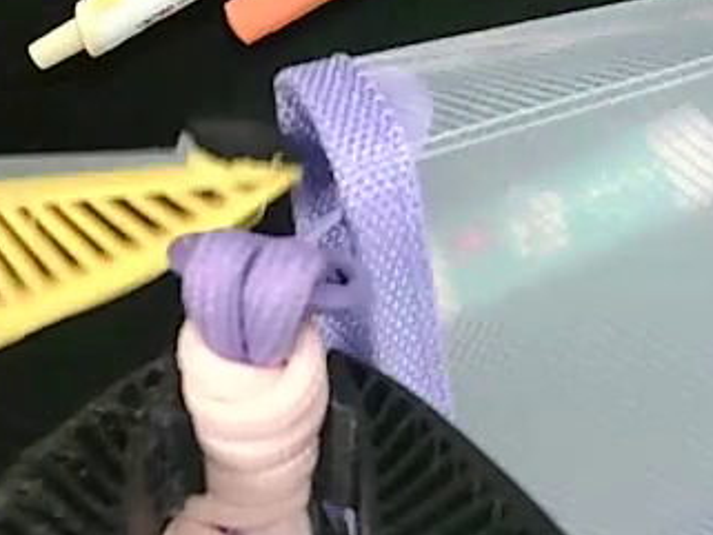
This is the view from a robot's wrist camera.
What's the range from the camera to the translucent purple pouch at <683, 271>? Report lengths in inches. roughly 8.9 inches
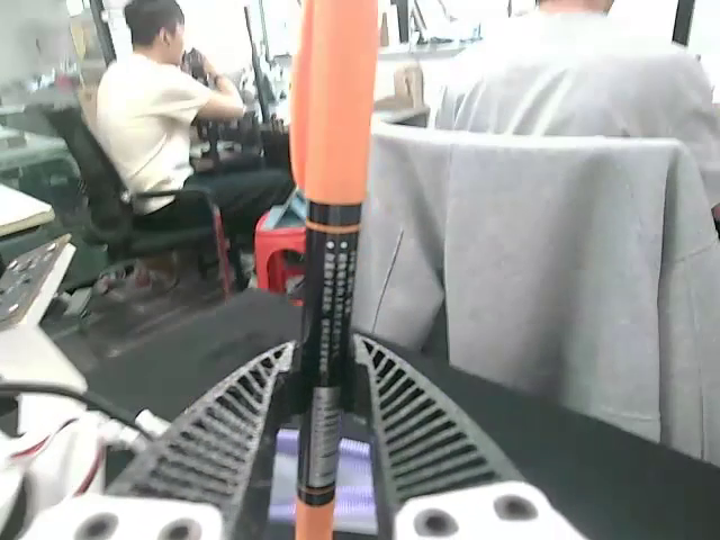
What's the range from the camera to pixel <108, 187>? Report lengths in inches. roughly 80.6 inches
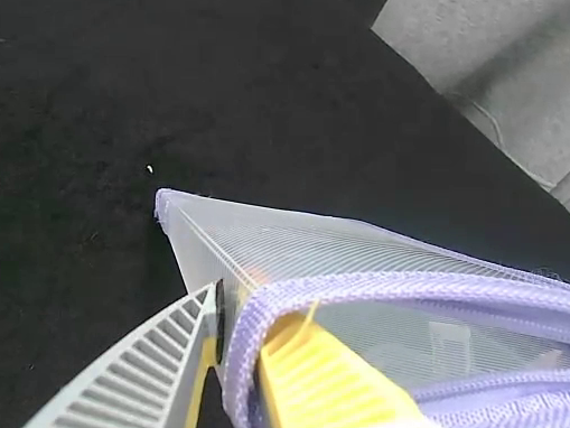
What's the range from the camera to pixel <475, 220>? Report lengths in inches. roughly 15.6 inches
